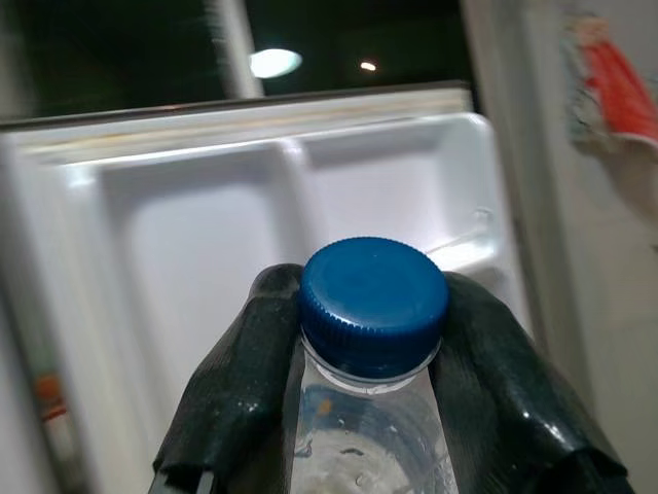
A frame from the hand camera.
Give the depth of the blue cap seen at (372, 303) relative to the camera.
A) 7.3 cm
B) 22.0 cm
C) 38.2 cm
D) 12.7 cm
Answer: A
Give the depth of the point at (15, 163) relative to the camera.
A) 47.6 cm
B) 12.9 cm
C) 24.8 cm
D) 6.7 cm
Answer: C
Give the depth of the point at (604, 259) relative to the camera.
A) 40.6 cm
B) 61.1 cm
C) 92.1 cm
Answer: C
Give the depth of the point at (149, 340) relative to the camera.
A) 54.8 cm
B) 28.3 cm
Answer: B
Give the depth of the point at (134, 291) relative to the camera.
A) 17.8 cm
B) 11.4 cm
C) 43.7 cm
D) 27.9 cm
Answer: D
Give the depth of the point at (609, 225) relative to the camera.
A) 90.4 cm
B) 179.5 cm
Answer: A
